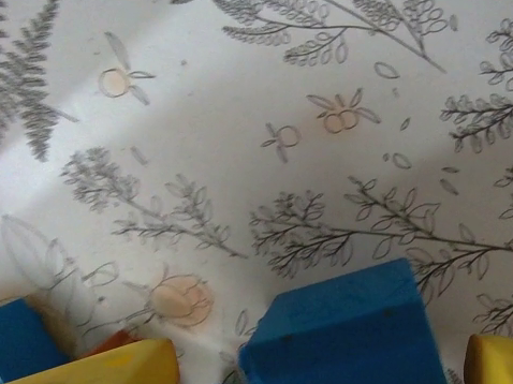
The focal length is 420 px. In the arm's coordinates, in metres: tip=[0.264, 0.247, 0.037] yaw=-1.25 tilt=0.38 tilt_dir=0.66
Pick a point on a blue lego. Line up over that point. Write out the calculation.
Blue lego: at (346, 365)
Where the gripper would land: (321, 357)
Gap right in the image ~ 0.006 m
Gap up in the image ~ 0.002 m
Image right, in the arm's axes = (cos(yaw), sin(yaw)) = (cos(-1.25), sin(-1.25)) = (0.315, -0.949)
Image up, in the arm's axes = (-sin(yaw), cos(yaw)) = (0.949, 0.315)
Move = gap right * image right + gap up * image up = 0.006 * (0.315, -0.949) + 0.002 * (0.949, 0.315) = (0.004, -0.005) m
Goal = tip + move = (0.264, 0.247) + (0.004, -0.005) = (0.268, 0.242) m
Length of the move = sqrt(0.004**2 + (-0.005)**2) = 0.006 m
Lined up already (within 0.02 m)? 0.006 < 0.02, so yes
